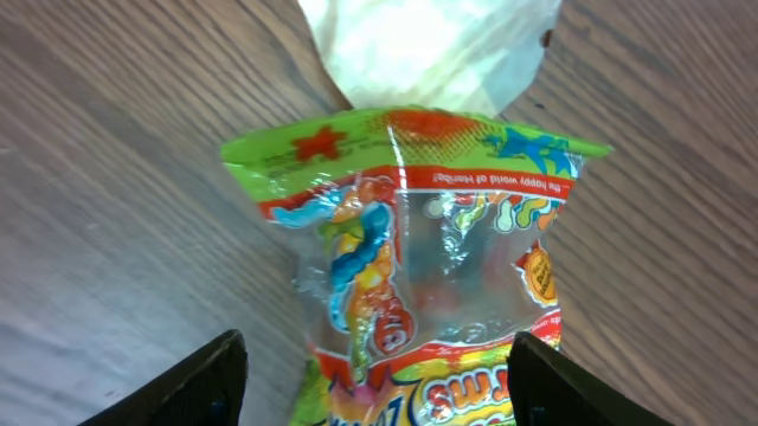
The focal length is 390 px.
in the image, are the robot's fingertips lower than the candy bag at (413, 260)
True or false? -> true
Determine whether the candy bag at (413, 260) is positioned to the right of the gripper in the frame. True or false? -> true
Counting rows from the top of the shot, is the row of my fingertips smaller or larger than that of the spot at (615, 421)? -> smaller
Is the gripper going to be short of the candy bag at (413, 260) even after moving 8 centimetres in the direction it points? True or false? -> false
